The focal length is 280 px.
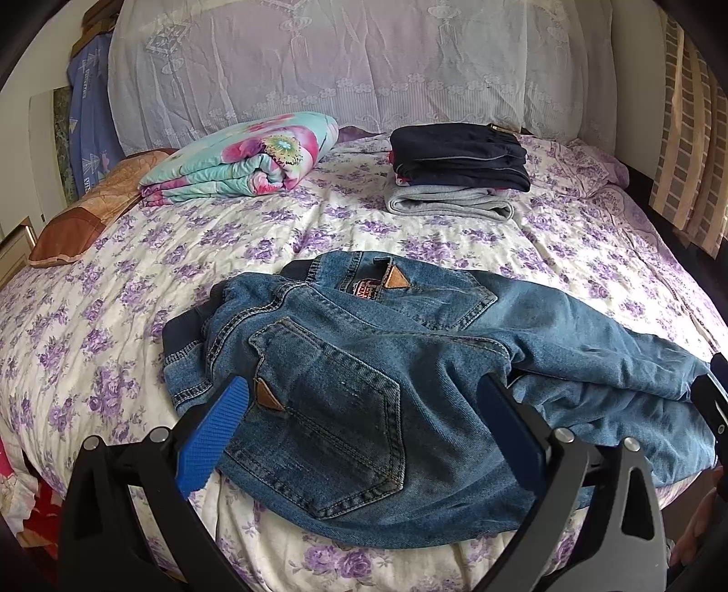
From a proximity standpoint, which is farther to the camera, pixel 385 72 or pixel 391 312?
pixel 385 72

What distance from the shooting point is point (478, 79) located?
0.58 metres

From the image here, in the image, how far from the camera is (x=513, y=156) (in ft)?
1.26

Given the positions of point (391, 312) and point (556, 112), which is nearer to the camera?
point (391, 312)

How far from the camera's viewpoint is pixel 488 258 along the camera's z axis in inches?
13.37

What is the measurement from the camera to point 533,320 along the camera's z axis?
0.21 metres

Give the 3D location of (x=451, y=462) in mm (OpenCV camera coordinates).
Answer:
(44, 81, 117)

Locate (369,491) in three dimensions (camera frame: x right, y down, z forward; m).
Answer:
(0.004, 0.106, 0.128)

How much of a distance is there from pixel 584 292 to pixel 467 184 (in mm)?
253

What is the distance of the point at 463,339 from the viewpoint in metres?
0.15

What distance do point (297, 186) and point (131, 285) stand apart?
0.35 m

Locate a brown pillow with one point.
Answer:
(91, 210)

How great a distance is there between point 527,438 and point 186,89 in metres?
1.14

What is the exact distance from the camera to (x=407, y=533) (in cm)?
11.4

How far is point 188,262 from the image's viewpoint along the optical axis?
33.4cm

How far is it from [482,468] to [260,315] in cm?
17.2

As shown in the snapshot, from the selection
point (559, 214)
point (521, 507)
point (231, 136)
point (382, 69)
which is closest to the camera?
point (521, 507)

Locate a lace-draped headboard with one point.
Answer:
(346,64)

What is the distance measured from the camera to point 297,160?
491 millimetres

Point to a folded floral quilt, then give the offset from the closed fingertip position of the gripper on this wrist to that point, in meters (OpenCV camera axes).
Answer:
(241, 160), offset (-0.243, -0.316, 0.350)
